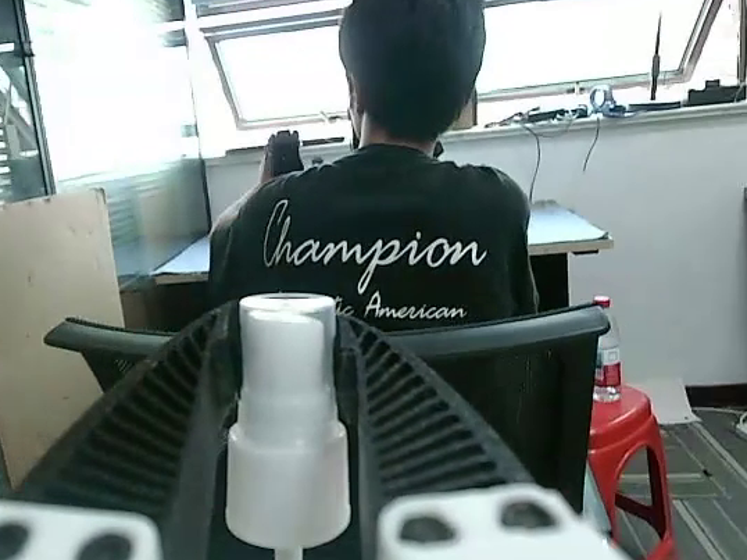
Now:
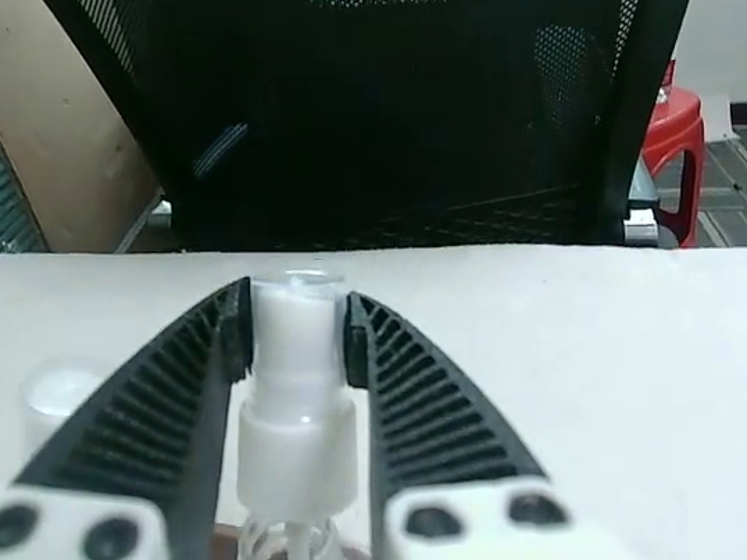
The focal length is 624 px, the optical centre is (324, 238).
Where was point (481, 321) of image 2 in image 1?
out of view
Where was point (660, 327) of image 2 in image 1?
out of view
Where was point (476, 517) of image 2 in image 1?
on the gripper
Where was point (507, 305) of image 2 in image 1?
out of view
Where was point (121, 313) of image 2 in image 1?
out of view
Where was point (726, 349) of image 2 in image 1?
out of view
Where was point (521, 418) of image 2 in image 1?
out of view
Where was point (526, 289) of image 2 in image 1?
out of view
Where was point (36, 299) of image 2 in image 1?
out of view
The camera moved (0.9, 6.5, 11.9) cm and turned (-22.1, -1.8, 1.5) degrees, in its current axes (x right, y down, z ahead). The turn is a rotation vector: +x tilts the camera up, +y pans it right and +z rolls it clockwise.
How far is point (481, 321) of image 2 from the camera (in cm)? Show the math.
Match in image 1: out of view, so can't triangulate
Estimated depth ≈ 34.5 cm
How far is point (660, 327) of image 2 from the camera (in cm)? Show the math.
Match in image 1: out of view, so can't triangulate
Estimated depth ≈ 32.2 cm
